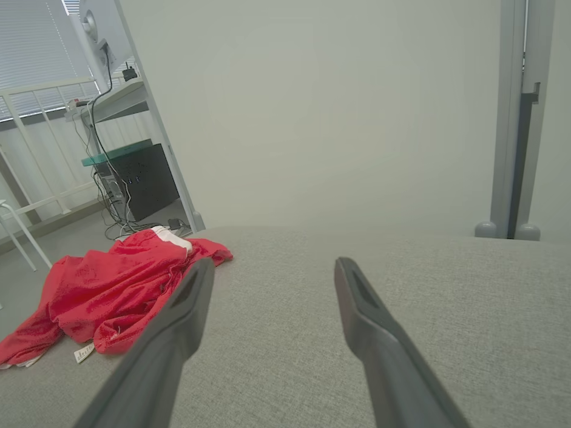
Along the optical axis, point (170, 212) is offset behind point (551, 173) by 59 inches.
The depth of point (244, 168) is 38 inches.
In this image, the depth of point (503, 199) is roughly 24 inches.
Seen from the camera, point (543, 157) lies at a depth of 22 inches.
